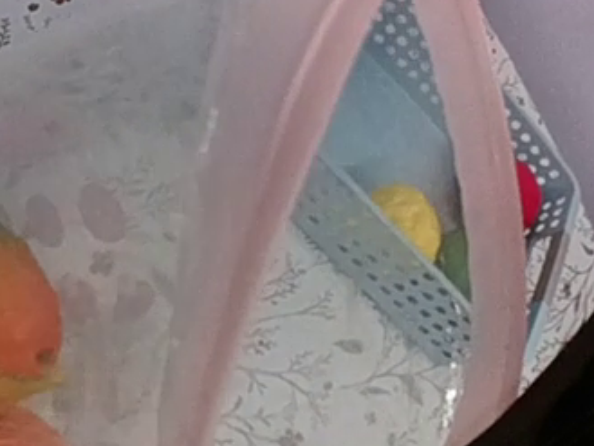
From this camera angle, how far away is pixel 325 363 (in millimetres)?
423

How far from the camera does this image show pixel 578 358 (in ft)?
0.44

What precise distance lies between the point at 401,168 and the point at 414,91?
0.08 m

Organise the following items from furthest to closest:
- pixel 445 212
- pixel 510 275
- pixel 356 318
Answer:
pixel 445 212 → pixel 356 318 → pixel 510 275

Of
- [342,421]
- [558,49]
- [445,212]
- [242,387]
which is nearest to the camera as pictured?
[242,387]

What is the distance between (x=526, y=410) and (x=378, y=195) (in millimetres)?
311

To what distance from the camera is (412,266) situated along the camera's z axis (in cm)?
39.8

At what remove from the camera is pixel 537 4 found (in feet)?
2.29

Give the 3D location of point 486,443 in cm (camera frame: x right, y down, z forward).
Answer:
(4.4, 4.8, 12.8)

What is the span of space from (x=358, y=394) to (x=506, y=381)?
279 mm

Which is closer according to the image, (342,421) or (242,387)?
(242,387)

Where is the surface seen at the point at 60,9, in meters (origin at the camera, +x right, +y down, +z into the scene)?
(-0.164, -0.153, 0.396)

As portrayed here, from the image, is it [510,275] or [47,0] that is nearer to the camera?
[510,275]

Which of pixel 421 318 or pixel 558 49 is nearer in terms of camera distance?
pixel 421 318

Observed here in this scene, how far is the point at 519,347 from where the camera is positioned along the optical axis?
0.17 m

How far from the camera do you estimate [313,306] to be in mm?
431

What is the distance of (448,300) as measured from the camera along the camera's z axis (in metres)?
0.40

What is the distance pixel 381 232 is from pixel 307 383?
114mm

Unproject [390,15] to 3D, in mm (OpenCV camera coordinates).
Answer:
(84, -176, 506)

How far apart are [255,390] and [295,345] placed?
4.4 cm

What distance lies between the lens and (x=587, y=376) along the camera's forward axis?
0.13m

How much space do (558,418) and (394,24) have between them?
0.43 m

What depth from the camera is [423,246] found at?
42.5cm
